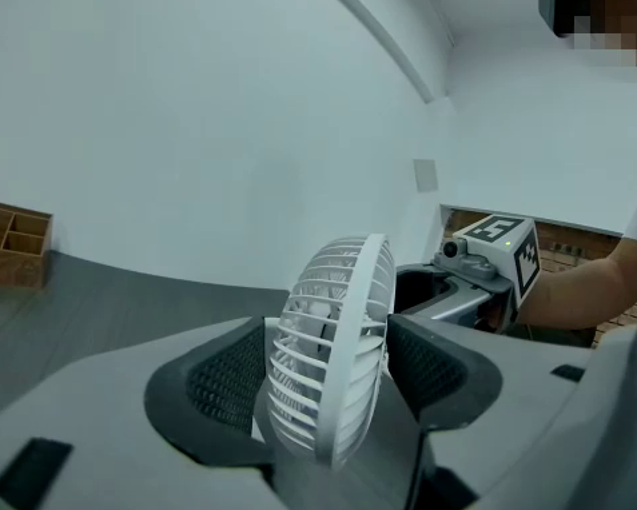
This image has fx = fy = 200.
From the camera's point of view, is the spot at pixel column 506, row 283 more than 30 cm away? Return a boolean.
False
